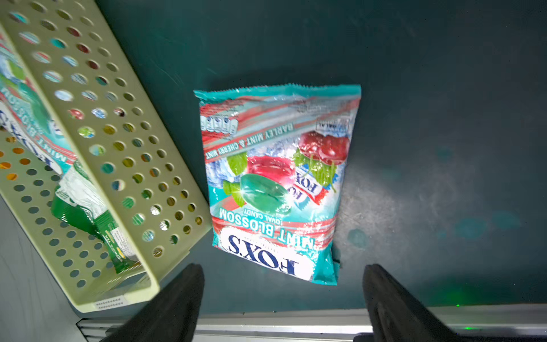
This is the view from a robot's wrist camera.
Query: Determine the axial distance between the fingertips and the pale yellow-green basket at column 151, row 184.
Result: 81 mm or so.
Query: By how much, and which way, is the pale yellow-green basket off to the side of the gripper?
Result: Looks like 115 mm to the left.
